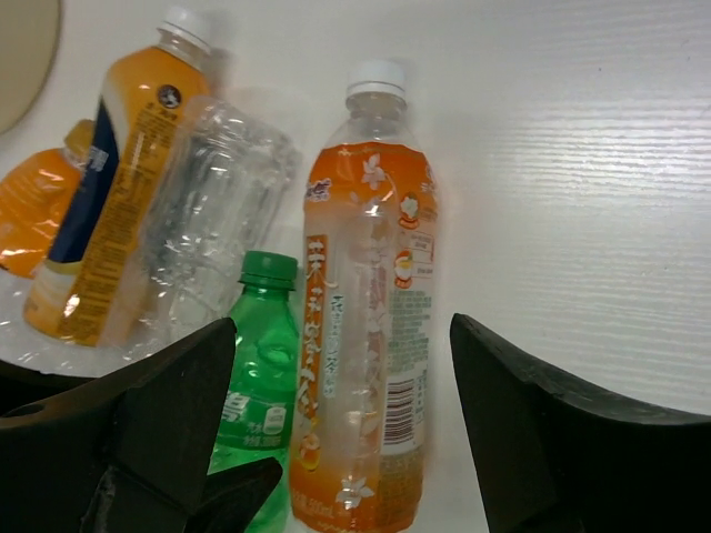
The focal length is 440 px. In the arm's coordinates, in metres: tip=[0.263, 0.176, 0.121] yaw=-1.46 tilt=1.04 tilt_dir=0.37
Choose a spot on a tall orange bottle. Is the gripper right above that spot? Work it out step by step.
Tall orange bottle: at (357, 458)
Going straight down, the gripper lands at: (384, 324)
Offset right in the image ≈ -0.013 m
Offset up in the image ≈ -0.056 m
Image right, in the arm's axes = (cos(yaw), sin(yaw)) = (cos(-1.46), sin(-1.46)) = (0.111, -0.994)
Image up, in the arm's axes = (-sin(yaw), cos(yaw)) = (0.994, 0.111)
Move = offset right × image right + offset up × image up = -0.013 × (0.111, -0.994) + (-0.056) × (0.994, 0.111) = (-0.057, 0.007) m
Goal = tip + move = (0.263, 0.176) + (-0.057, 0.007) = (0.206, 0.183) m
Length of the move = √((-0.057)² + 0.007²) = 0.057 m
Lined up (within 0.02 m)? 0.057 ≥ 0.02, so no
